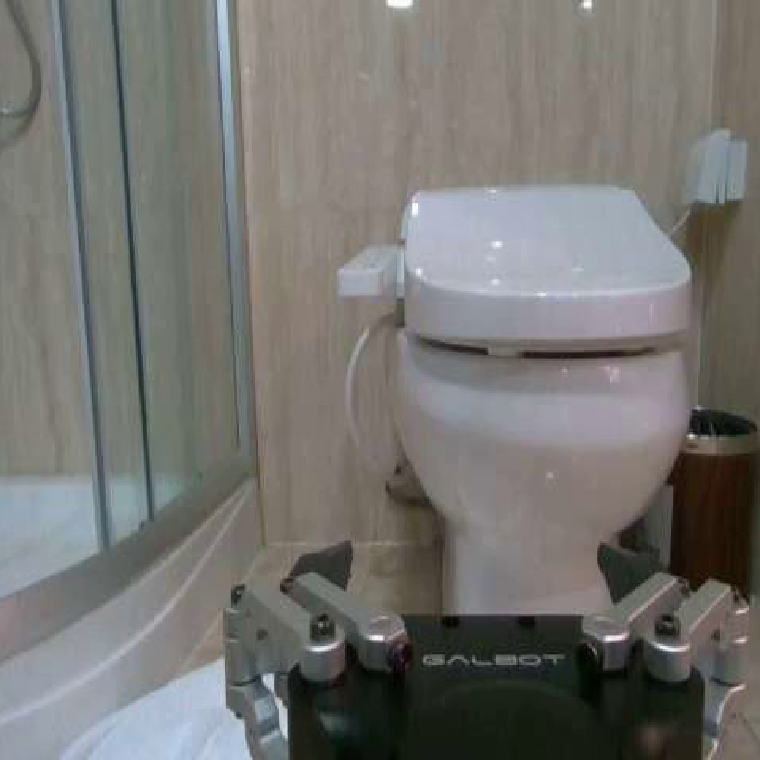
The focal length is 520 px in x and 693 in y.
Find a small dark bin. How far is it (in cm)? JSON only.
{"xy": [714, 478], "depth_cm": 91.2}
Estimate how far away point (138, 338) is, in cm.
78.9
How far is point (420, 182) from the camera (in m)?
1.115
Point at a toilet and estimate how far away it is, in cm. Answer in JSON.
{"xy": [537, 376], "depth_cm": 49.2}
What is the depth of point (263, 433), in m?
1.147
